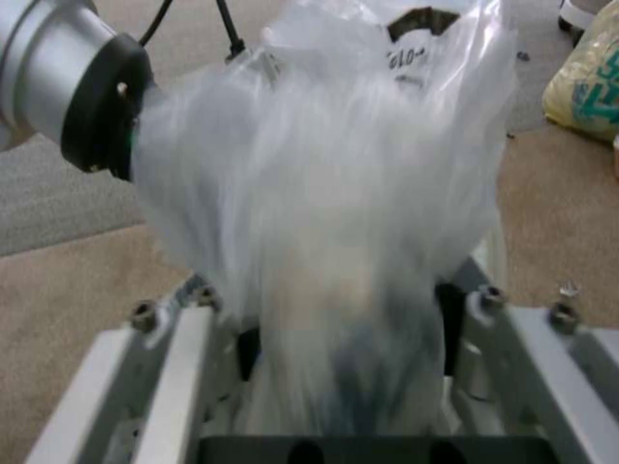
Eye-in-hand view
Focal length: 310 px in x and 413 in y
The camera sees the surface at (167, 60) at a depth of 128.1 centimeters.
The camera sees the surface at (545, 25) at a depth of 140.2 centimeters.
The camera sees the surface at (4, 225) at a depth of 73.5 centimeters.
